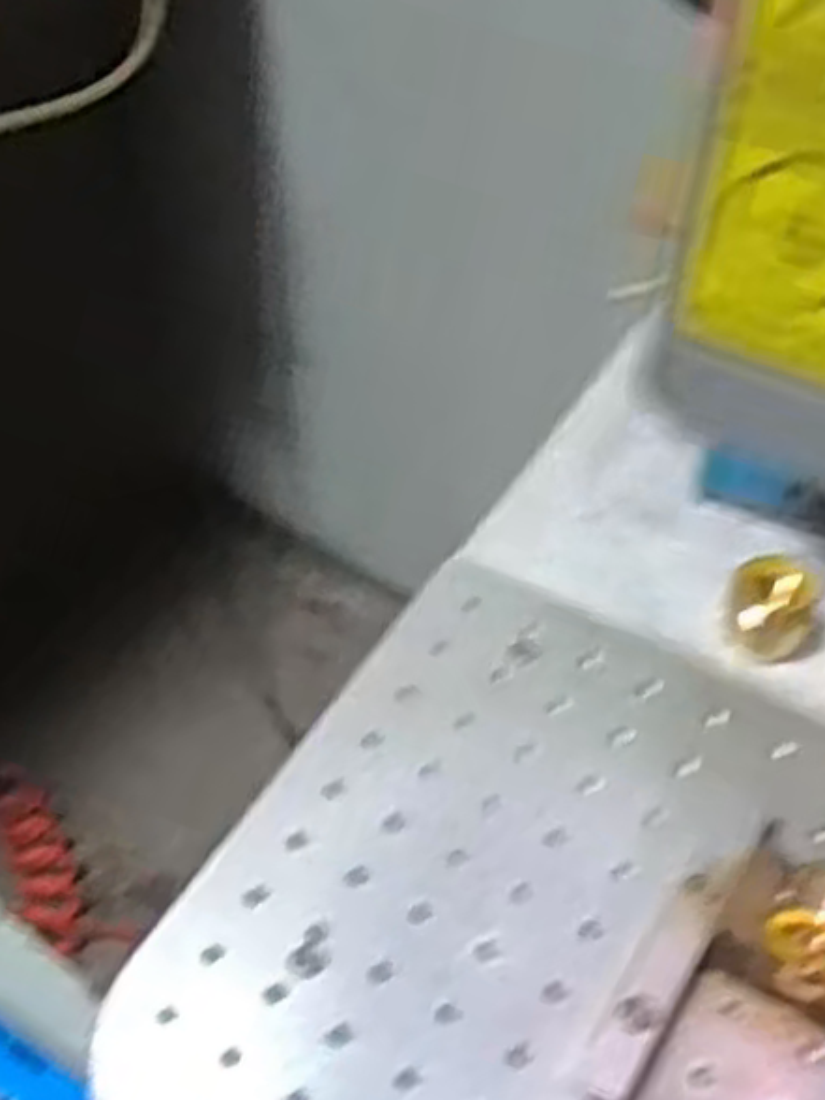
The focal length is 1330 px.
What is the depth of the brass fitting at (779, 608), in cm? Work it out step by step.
Edge pixels: (772, 554), (772, 663)
Physical size ~ 4.1 cm
Size in the image = 663 - 554 = 109 px
Distance = focal length * physical size / size in the image = 1330 * 4.1 / 109 = 50.0 cm
